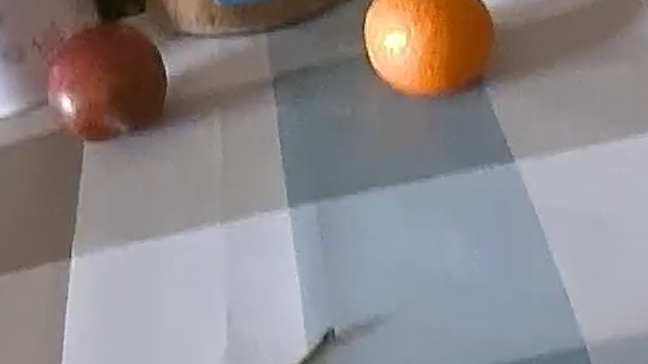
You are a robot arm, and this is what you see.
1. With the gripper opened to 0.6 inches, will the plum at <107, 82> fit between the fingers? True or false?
false
